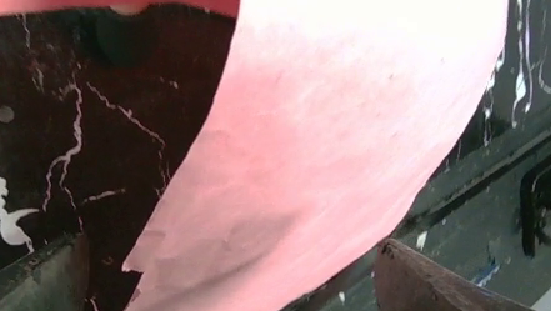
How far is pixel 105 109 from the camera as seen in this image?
7.19 inches

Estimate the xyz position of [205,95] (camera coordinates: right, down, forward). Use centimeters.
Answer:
(-2.7, -2.3, 21.0)

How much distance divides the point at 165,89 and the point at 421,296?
12.4 cm

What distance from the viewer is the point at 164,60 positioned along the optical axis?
0.196 metres

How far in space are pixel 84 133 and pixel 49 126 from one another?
12 mm

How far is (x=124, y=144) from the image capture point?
18.9 centimetres

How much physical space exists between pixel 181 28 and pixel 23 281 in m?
0.123

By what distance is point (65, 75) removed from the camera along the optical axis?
17.2 cm

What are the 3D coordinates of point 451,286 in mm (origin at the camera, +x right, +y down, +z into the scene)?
(34, 25, 105)

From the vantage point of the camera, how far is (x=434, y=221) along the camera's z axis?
13.42 inches

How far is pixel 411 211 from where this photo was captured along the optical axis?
322 millimetres

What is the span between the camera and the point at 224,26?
213 mm

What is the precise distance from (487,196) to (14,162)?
1.034 ft

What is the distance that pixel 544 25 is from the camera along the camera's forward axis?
1.306 feet

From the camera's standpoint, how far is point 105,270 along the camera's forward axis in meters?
0.189

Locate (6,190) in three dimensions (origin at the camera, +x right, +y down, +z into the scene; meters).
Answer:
(-0.084, 0.011, 0.163)
